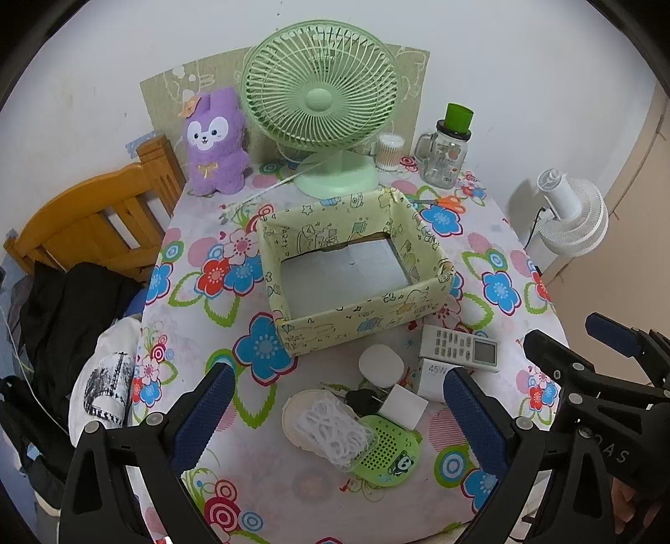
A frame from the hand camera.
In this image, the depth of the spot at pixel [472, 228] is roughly 43.9 cm.
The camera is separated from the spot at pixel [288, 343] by 26.4 cm.
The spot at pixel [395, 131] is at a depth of 51.0 cm.
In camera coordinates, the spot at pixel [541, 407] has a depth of 26.7 cm.
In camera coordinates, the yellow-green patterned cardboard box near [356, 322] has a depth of 26.4 cm.
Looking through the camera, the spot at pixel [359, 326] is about 27.8 cm away.
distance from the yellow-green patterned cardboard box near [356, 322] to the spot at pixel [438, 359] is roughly 12.2 cm
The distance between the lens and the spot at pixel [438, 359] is 29.5 cm.
